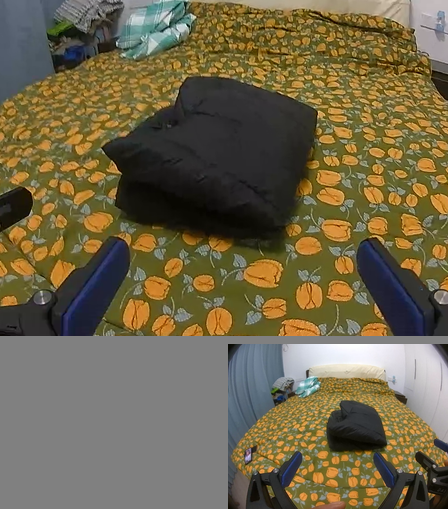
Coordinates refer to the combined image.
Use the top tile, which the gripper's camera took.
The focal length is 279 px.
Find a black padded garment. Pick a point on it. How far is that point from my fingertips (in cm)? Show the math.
Where the fingertips would meet: at (243, 233), depth ≈ 12.9 cm
Black padded garment: at (220, 160), depth ≈ 38.3 cm
Forward = object depth - fingertip depth = 38.3 - 12.9 = 25.4 cm
Right of the fingertips ≈ -2.8 cm
Down from the fingertips ≈ -3.2 cm
Distance = √(forward² + right² + down²) = √(25.4² + (-2.8)² + (-3.2)²) = 25.8 cm
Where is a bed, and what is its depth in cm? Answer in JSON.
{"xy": [405, 205], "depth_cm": 44.7}
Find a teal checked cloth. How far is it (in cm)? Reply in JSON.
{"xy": [155, 30], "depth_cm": 139.2}
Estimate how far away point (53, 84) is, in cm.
103.6
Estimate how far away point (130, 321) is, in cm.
30.2
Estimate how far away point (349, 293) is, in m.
0.33
